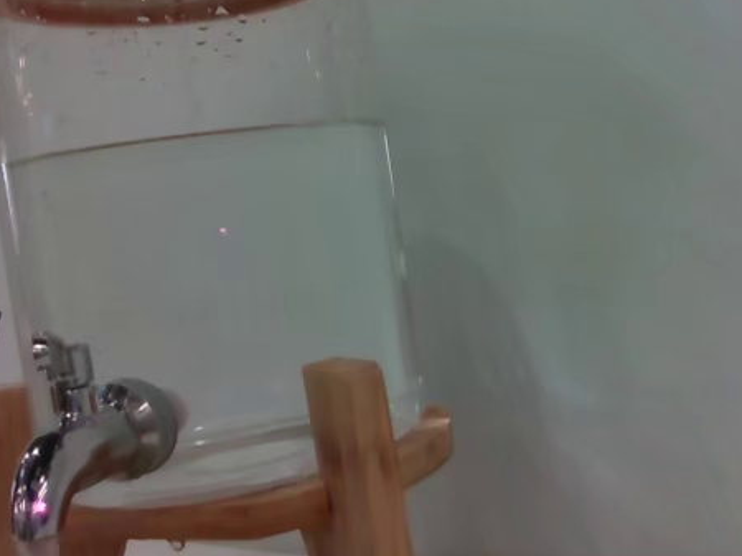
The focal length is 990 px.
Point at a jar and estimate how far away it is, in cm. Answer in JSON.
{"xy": [193, 183], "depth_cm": 34.3}
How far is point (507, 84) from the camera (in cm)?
48.4
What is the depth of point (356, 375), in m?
0.322
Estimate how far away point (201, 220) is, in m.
0.343
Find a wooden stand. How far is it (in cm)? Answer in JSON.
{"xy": [347, 510], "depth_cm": 33.0}
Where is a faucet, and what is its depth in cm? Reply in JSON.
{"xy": [116, 428], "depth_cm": 32.2}
